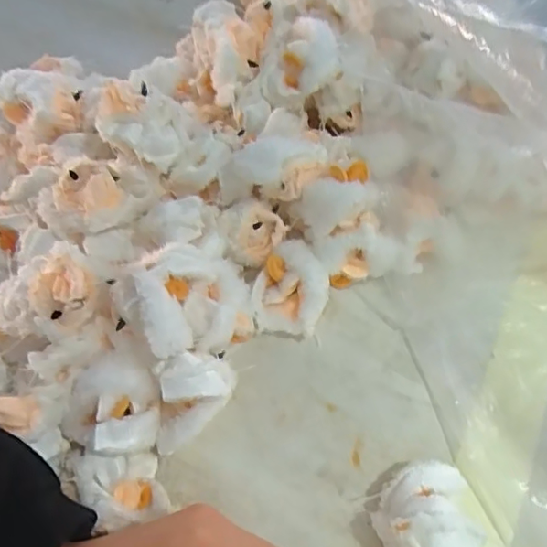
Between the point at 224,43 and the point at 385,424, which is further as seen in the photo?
the point at 224,43

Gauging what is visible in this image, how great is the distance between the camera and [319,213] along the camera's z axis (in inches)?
14.04

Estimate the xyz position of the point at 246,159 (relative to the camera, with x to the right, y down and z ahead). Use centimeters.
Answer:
(-1.7, -7.2, 34.8)

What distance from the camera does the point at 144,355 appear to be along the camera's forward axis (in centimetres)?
30.3

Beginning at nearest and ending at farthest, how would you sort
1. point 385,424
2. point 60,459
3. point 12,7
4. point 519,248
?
point 60,459, point 385,424, point 519,248, point 12,7

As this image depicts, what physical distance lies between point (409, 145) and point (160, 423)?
25.1 cm

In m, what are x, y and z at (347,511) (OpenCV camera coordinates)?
(0.042, 0.135, 0.304)

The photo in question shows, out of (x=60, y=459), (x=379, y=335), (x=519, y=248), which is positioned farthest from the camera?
(x=519, y=248)

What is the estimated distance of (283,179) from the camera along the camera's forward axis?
1.147ft

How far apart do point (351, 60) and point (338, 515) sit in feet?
0.975

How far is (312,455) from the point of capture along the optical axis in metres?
0.321

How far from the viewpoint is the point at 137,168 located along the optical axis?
335 millimetres

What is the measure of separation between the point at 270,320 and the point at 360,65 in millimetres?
193

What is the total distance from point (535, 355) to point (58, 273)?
30.6cm

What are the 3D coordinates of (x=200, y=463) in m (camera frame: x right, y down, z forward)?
(-0.042, 0.109, 0.311)

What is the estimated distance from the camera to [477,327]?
1.226ft

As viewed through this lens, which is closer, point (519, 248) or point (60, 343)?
point (60, 343)

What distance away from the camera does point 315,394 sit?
1.117 ft

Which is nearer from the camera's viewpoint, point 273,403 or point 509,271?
point 273,403

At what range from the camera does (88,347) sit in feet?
0.999

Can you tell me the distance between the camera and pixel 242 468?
31.2cm

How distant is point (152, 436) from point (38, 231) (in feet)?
0.461

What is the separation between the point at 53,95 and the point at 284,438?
261 mm
